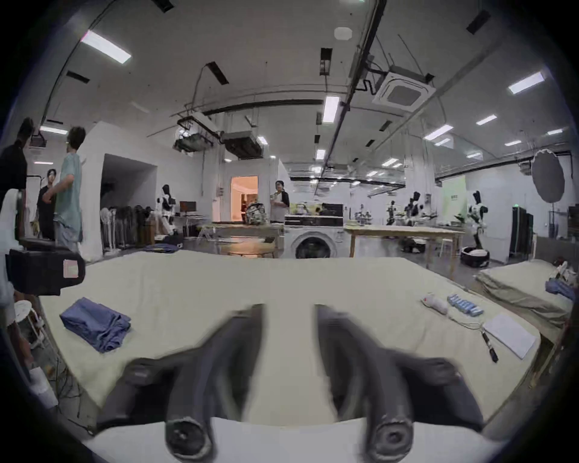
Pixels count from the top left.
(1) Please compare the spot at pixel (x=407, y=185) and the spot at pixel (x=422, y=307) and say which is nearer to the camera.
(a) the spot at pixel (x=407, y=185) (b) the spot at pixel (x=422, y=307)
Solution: b
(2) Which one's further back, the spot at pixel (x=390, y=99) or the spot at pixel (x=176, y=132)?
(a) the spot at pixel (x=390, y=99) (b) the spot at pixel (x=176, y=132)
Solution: b
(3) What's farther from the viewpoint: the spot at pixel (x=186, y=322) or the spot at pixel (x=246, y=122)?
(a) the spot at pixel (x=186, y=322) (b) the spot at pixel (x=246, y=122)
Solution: b
